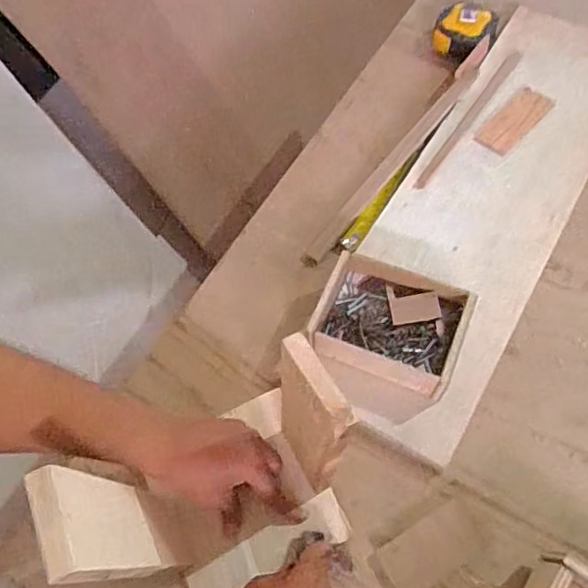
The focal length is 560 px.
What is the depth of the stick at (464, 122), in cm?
73.4
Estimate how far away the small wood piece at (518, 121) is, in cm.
72.9
